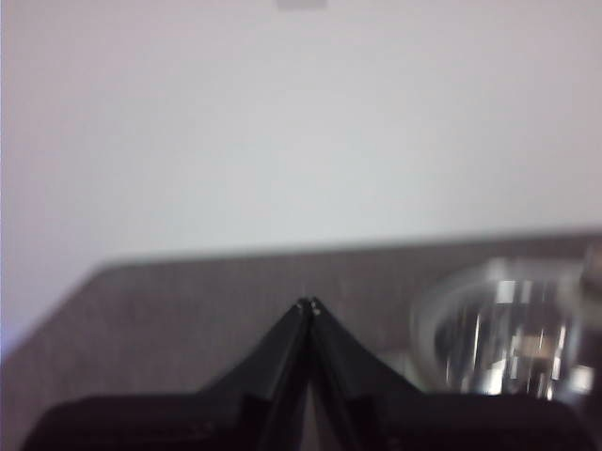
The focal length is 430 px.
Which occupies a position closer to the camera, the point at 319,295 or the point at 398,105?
the point at 319,295

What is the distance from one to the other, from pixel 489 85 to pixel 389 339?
1.573 ft

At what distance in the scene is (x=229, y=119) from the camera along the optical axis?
731 millimetres

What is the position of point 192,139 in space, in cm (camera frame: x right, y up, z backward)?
(-20.1, 15.0, -74.2)

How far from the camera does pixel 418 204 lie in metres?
0.80

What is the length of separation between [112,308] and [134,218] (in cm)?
21.4

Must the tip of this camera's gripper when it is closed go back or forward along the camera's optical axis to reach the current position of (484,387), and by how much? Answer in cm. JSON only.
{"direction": "forward", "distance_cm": 20.8}

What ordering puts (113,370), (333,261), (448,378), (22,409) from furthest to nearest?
(333,261) → (113,370) → (22,409) → (448,378)

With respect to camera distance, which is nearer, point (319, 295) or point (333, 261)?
point (319, 295)

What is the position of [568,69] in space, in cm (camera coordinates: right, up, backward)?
(43.7, 26.2, -71.9)

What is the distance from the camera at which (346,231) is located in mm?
809

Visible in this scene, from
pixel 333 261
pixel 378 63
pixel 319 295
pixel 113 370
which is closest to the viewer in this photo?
pixel 113 370

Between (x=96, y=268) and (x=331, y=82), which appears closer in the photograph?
(x=331, y=82)

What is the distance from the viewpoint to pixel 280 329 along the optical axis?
0.353 feet

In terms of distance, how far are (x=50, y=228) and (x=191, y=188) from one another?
27.2 centimetres

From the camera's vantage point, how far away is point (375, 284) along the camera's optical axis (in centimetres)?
66.5

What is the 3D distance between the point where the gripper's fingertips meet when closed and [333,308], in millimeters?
458

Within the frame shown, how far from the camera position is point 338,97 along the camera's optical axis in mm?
723

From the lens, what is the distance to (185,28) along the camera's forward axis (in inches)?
26.57

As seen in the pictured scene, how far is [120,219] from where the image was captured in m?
0.79

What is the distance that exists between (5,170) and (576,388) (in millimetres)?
876

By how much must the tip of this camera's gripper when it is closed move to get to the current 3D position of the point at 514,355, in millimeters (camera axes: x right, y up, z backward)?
(167, -79, -216)

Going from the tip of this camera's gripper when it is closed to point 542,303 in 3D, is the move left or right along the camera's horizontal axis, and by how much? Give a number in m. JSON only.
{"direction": "right", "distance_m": 0.192}

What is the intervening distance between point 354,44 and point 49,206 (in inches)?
23.81

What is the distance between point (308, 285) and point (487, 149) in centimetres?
40.7

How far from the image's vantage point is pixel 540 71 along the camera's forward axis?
719mm

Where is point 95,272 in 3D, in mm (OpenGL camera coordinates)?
(-398, -86, -804)
